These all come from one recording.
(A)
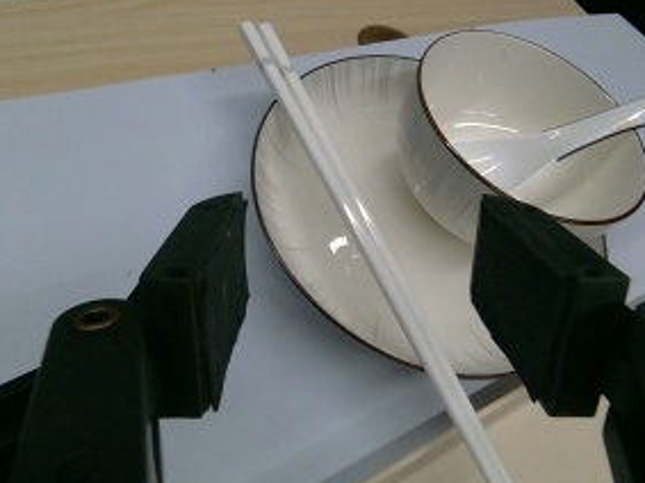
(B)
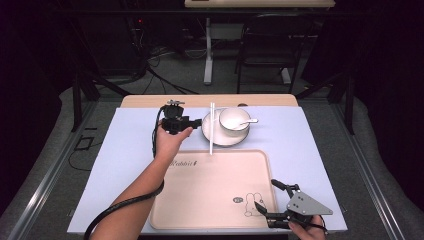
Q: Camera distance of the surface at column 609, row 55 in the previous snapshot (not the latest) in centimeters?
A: 40.5cm
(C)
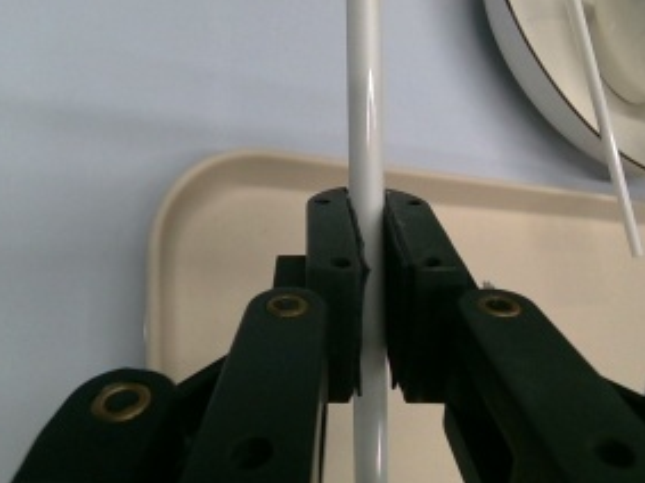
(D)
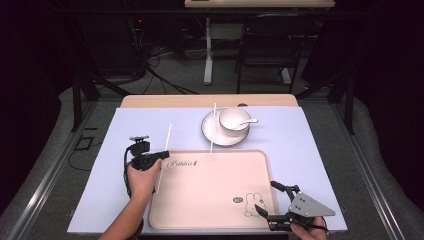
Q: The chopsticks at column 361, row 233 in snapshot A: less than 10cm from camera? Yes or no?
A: No
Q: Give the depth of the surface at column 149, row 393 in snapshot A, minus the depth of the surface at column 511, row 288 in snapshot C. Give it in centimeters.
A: -13.1cm
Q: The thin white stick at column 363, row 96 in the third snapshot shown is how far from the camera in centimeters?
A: 10.1cm
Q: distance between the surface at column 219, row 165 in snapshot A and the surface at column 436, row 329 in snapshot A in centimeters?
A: 13.4cm
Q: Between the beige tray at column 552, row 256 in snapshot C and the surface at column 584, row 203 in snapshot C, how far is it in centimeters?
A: 3.3cm
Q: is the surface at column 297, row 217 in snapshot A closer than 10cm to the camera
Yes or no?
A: No
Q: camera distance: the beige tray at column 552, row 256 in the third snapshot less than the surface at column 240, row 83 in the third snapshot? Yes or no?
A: No
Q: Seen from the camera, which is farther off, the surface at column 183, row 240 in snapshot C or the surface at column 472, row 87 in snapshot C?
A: The surface at column 472, row 87 in snapshot C
